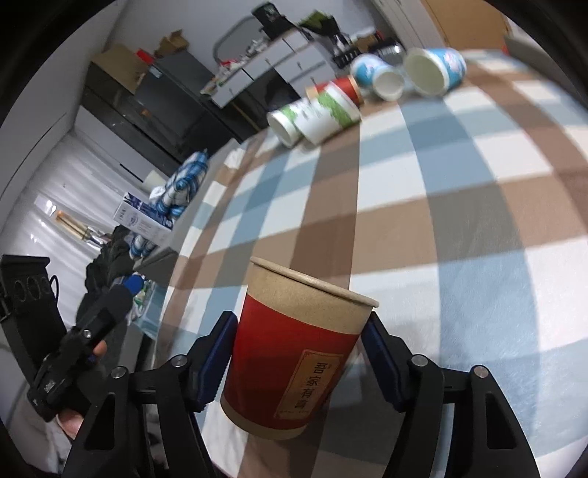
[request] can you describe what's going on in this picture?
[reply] a black gripper has its fingers around a paper cup above a table with a blue, brown and white checked cloth. more paper cups lie on their sides at the far end of the table. behind it there's a cluttered room with a white set of drawers and a bright window with a pale curtain.
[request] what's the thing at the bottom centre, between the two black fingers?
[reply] it's a red paper cup with a tan rim and a small label on its side.
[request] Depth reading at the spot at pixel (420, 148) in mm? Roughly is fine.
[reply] About 182 mm
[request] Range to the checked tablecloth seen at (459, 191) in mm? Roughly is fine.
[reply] About 137 mm
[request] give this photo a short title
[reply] gripper holding a paper cup
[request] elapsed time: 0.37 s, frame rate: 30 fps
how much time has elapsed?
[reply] 0.37 s have elapsed.
